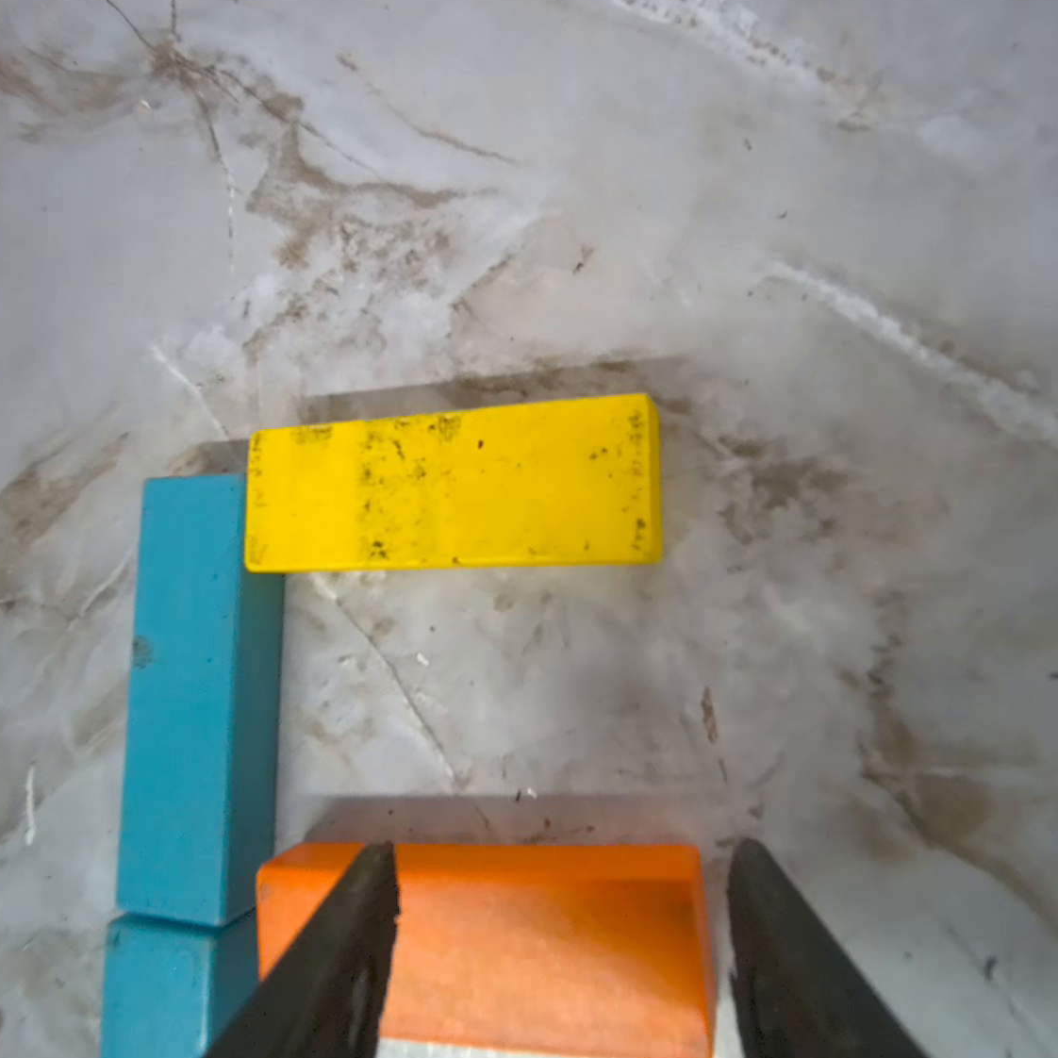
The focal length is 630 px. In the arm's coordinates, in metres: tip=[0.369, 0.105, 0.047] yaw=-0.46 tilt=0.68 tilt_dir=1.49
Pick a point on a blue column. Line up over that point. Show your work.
Blue column: pixel (200, 689)
Going straight down, the gripper lands at: (613, 818)
Error right in the image ≈ -0.086 m
Error up in the image ≈ 0.021 m
Image right, in the arm's axes = (cos(yaw), sin(yaw)) = (cos(-0.46), sin(-0.46)) = (0.896, -0.444)
Image up, in the arm's axes = (-sin(yaw), cos(yaw)) = (0.444, 0.896)
Move = error right · image right + error up · image up = -0.086 · (0.896, -0.444) + 0.021 · (0.444, 0.896) = (-0.068, 0.057) m
Target = tip + move = (0.369, 0.105) + (-0.068, 0.057) = (0.301, 0.162) m
Distance to move = √((-0.068)² + 0.057²) = 0.089 m
Lined up before the move (within 0.02 m)? 0.089 ≥ 0.02, so no
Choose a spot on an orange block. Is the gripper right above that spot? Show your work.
Orange block: pixel (513, 956)
Going straight down, the gripper lands at: (613, 818)
Error right in the image ≈ -0.015 m
Error up in the image ≈ -0.020 m
Image right, in the arm's axes = (cos(yaw), sin(yaw)) = (cos(-0.46), sin(-0.46)) = (0.896, -0.444)
Image up, in the arm's axes = (-sin(yaw), cos(yaw)) = (0.444, 0.896)
Move = error right · image right + error up · image up = -0.015 · (0.896, -0.444) + (-0.020) · (0.444, 0.896) = (-0.022, -0.011) m
Target = tip + move = (0.369, 0.105) + (-0.022, -0.011) = (0.347, 0.094) m
Distance to move = √((-0.022)² + (-0.011)²) = 0.025 m
Lined up (within 0.02 m)? 0.025 ≥ 0.02, so no
